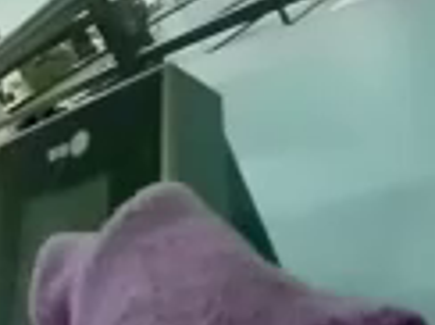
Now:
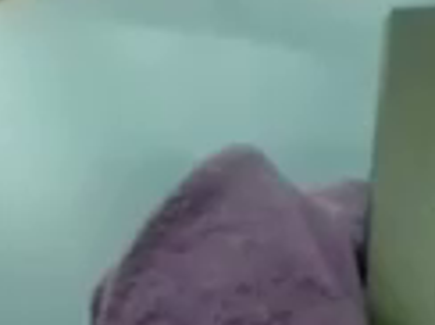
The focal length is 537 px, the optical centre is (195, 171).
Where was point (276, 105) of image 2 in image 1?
hidden
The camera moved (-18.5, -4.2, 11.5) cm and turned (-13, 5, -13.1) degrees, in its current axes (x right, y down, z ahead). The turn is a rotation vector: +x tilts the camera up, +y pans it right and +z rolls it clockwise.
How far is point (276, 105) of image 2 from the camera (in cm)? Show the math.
Same point in image 1: hidden, so can't triangulate
Depth by eye ≈ 32.6 cm
